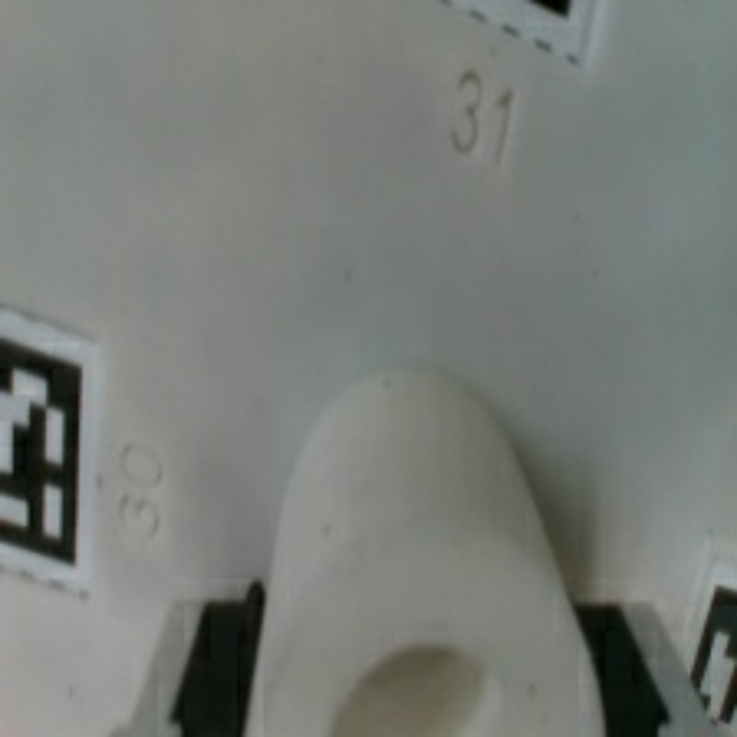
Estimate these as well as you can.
### In this photo, does the spot at 179,97 lie less than 10 cm from the point the shot was taken from?
1. No
2. Yes
2. Yes

### Quick one: depth of the spot at 376,205?
1. 8.1 cm
2. 5.1 cm
1. 8.1 cm

### Quick one: depth of the spot at 643,106?
1. 31.7 cm
2. 64.0 cm
3. 7.8 cm
4. 15.7 cm
3. 7.8 cm

### Range to the spot at 126,156?
1. 7.9 cm
2. 39.4 cm
3. 13.5 cm
4. 23.1 cm
1. 7.9 cm

### How far are the spot at 432,317 and the spot at 643,106 from each other?
1. 7.0 cm
2. 3.6 cm
2. 3.6 cm

### Find the distance between the spot at 432,317 and the camera.
1. 15.6 cm
2. 8.4 cm
2. 8.4 cm

### What is the Euclidean distance between the spot at 126,156 and the spot at 376,205?
1. 7.9 cm
2. 3.8 cm
3. 16.3 cm
2. 3.8 cm

### The spot at 54,643 is how far from the camera?
1. 6.0 cm
2. 9.7 cm
3. 2.3 cm
4. 3.8 cm
2. 9.7 cm

